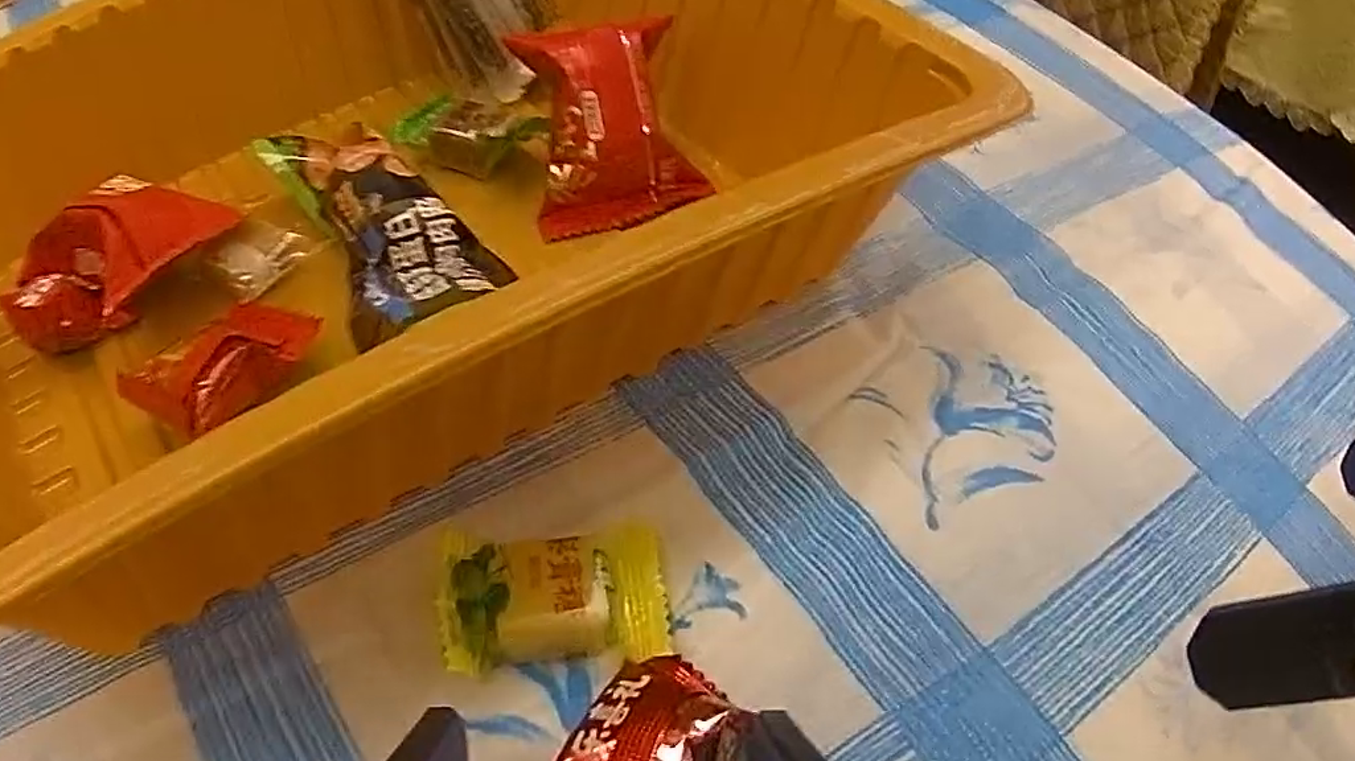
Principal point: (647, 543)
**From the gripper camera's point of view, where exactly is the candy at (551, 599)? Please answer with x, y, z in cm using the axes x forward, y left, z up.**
[19.1, 1.1, -2.1]

